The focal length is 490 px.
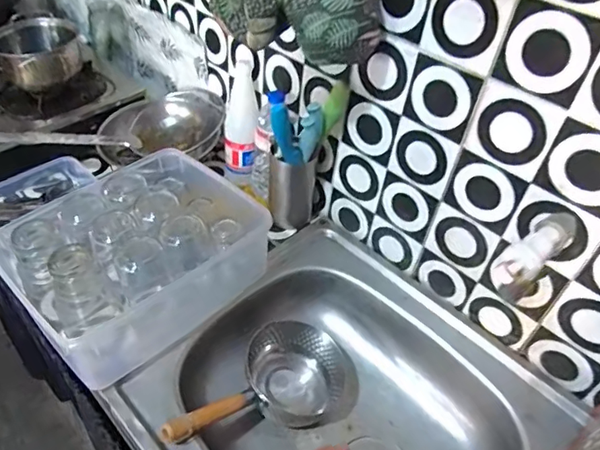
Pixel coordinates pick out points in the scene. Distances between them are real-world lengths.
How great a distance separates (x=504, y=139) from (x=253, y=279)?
1.393ft

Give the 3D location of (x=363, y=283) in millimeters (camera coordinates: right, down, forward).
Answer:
(114, 106, 908)

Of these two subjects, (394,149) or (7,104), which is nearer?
(394,149)

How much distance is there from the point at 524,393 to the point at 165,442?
20.80 inches

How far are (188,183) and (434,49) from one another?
480 millimetres

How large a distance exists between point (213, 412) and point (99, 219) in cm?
36.7

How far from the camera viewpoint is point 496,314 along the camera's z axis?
79.3cm

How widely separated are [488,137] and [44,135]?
0.797 m

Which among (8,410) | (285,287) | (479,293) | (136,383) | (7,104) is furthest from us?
(8,410)

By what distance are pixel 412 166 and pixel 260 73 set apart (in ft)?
1.127

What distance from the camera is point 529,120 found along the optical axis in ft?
2.007

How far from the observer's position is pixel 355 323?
35.36 inches

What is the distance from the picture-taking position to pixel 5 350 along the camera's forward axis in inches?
60.95

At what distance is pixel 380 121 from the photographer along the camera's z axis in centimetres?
77.6

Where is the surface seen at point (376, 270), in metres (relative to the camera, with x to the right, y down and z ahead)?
(0.141, 0.084, 0.925)

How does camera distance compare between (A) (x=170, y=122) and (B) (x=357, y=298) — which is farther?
(A) (x=170, y=122)

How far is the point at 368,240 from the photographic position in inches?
36.64

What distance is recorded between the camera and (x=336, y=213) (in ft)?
3.115

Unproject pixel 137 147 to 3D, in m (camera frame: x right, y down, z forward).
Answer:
(-0.344, -0.164, 1.026)

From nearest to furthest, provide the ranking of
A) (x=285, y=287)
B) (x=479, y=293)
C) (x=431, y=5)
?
(x=431, y=5) < (x=479, y=293) < (x=285, y=287)

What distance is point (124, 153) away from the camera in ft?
3.296

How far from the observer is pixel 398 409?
2.728ft

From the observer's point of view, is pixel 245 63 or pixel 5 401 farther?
pixel 5 401
